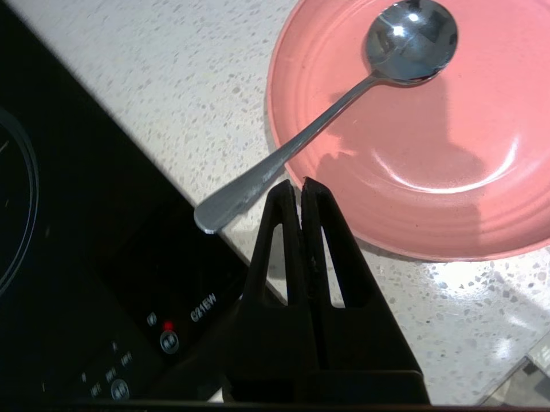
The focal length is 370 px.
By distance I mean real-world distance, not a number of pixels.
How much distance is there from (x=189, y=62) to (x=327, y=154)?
0.131 meters

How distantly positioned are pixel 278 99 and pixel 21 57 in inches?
9.55

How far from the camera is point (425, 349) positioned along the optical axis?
203 mm

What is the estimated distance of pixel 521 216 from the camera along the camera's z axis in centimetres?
19.8

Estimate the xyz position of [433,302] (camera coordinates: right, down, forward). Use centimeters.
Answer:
(8.6, 5.3, 20.6)

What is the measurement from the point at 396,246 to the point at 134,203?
0.557 ft

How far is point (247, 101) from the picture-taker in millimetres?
257

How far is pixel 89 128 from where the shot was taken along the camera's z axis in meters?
0.278

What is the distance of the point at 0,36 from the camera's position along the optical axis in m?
0.323

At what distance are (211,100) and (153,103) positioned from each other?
4.6 cm

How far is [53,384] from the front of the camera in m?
0.233

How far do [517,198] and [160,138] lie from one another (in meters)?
0.227

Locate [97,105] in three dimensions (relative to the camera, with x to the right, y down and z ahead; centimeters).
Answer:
(-13.8, -7.8, 28.3)

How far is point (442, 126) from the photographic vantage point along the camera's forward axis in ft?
0.718

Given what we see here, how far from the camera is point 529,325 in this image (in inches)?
7.71

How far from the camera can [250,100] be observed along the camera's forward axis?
10.10 inches

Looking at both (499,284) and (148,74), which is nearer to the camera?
(499,284)

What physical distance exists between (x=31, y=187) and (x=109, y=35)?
0.447ft

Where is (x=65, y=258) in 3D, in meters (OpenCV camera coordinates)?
(-0.147, 0.037, 0.254)
